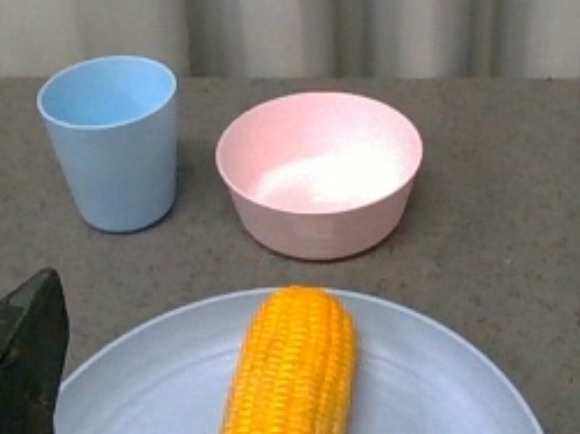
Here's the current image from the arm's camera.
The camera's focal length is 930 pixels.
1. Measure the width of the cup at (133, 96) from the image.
66 millimeters
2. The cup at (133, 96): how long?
104 millimeters
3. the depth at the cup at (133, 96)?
563 millimeters
